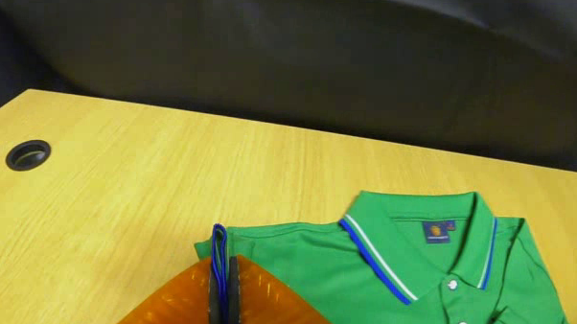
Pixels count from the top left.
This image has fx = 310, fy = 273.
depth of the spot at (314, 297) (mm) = 194
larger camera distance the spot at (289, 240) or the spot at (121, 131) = spot at (121, 131)
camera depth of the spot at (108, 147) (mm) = 265
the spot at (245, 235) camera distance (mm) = 229
